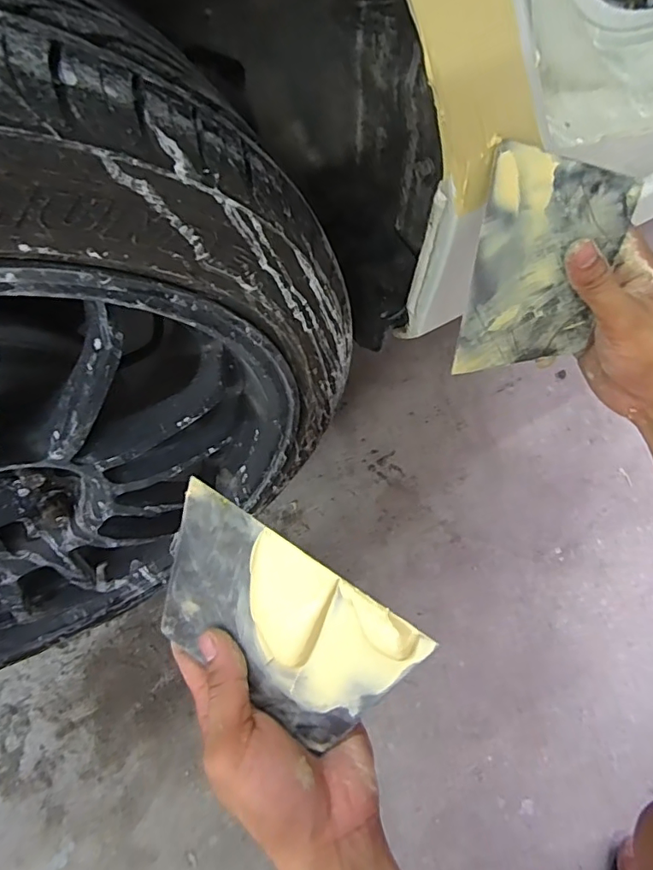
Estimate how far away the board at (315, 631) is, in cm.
27.1
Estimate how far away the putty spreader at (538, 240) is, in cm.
34.1
